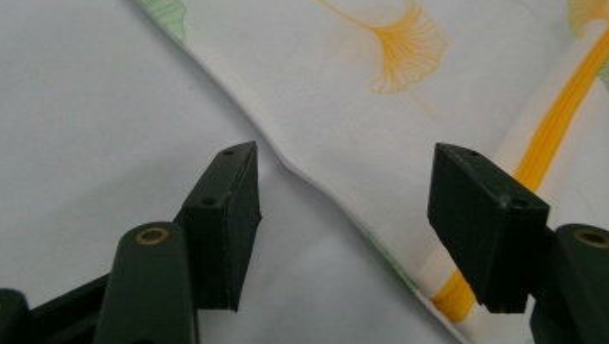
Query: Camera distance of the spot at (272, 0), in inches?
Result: ~5.9 in
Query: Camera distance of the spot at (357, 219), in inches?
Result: ~5.2 in
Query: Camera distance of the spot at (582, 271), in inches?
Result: ~2.4 in
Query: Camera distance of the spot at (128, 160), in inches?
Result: ~4.7 in
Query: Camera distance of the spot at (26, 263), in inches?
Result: ~4.1 in
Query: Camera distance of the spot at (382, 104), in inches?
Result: ~5.8 in
